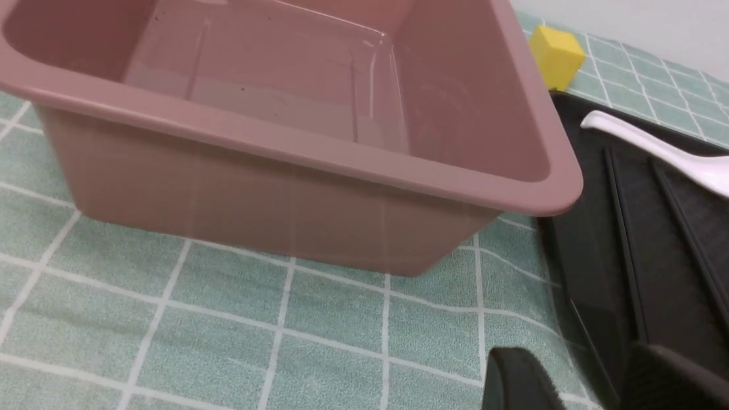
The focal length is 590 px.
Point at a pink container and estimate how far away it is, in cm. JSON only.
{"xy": [294, 141], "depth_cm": 19.4}
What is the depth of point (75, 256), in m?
0.237
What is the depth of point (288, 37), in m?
0.406
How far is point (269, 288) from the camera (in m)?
0.256
